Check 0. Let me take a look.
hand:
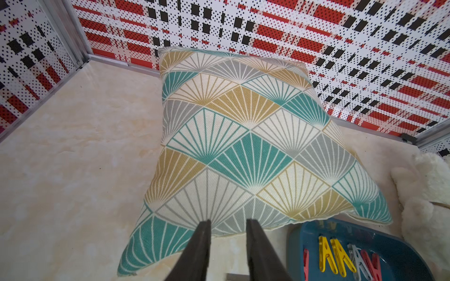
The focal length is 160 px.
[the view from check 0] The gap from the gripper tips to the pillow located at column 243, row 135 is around 5.4 inches.
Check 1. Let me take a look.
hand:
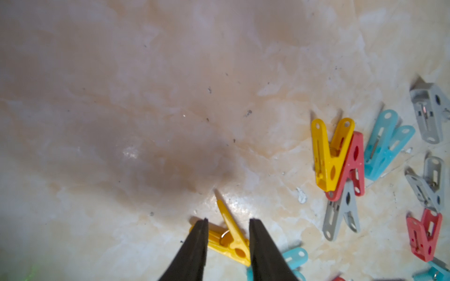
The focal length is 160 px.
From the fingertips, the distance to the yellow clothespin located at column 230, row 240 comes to 1.4 inches.
